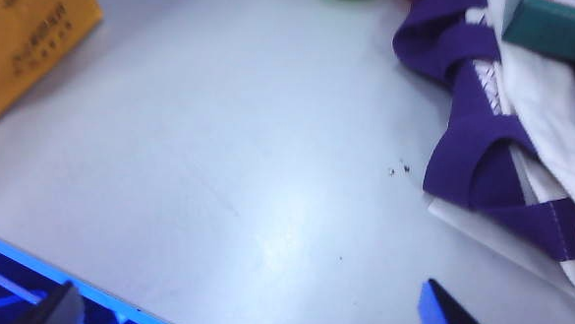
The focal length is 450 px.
Query: Is it a move to the right to line the TCP up with the yellow paper bag near x=35, y=3?
Result: no
Query: Measured only along the gripper's pointing direction, how far away from the fingertips is the yellow paper bag near x=35, y=3? No need to be exact. Write numbers in words.
Result: two hundred sixty-four millimetres
